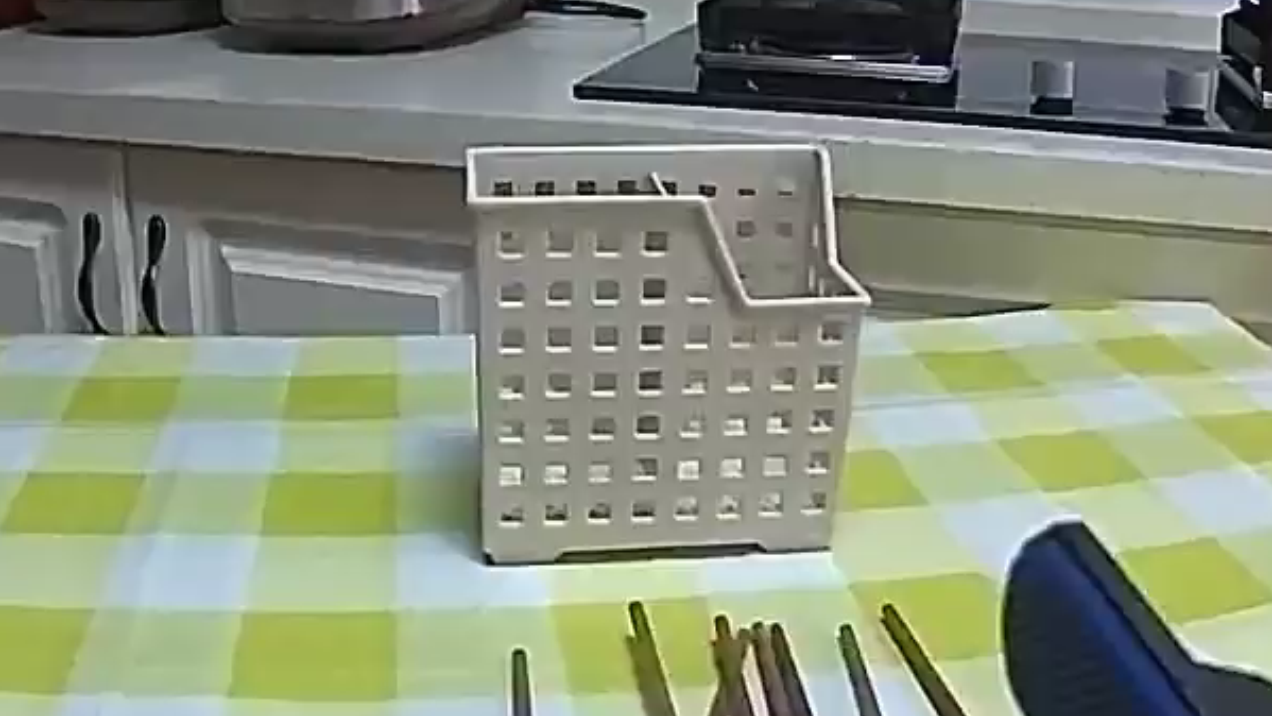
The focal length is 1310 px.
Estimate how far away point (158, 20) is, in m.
1.34
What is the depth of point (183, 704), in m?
0.40
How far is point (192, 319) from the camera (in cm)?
106.2
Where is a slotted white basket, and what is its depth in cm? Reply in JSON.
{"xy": [676, 307], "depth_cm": 46.6}
